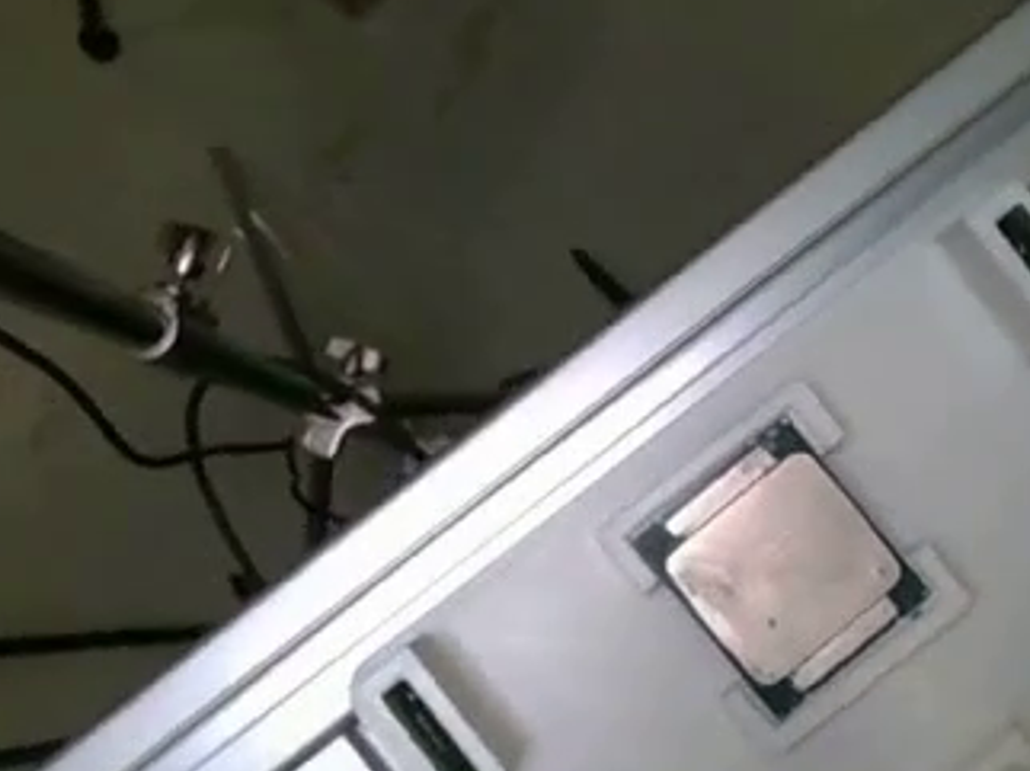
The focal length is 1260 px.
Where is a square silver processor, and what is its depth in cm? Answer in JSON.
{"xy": [785, 571], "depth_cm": 27.8}
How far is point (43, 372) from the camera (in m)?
1.159
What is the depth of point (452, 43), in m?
1.145
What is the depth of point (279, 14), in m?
1.152
